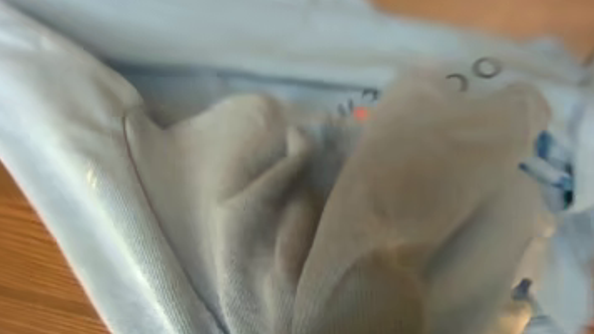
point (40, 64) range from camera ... 35.5 centimetres.
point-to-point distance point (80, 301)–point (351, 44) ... 28.3 centimetres.
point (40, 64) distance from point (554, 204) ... 33.2 centimetres.
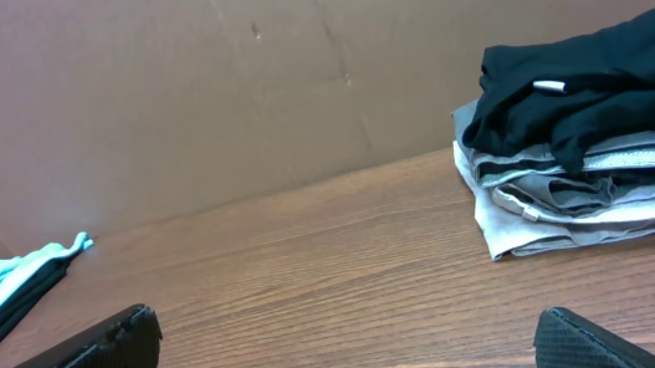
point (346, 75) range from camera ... 59.3 centimetres.
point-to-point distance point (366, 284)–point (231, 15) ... 42.3 centimetres.
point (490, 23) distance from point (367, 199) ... 29.0 centimetres.
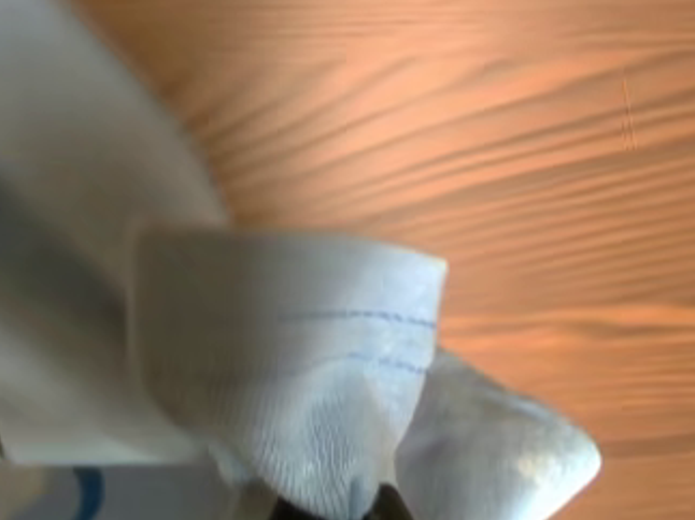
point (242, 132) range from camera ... 30.6 centimetres.
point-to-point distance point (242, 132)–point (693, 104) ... 21.1 centimetres.
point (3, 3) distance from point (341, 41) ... 13.4 centimetres.
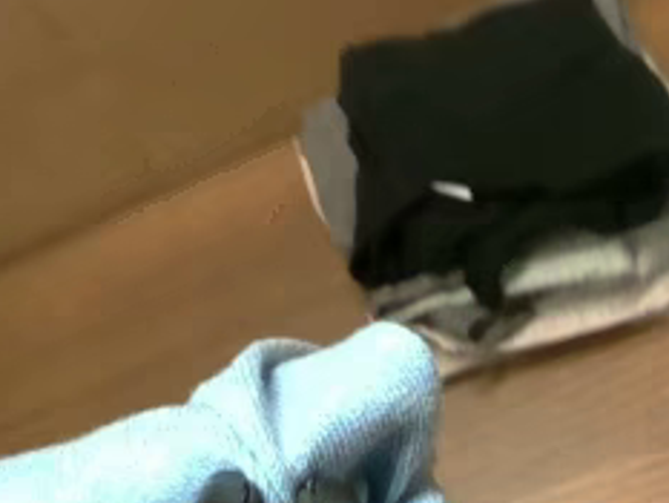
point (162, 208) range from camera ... 83.6 centimetres.
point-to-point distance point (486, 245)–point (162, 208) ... 35.0 centimetres.
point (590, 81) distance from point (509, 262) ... 12.9 centimetres.
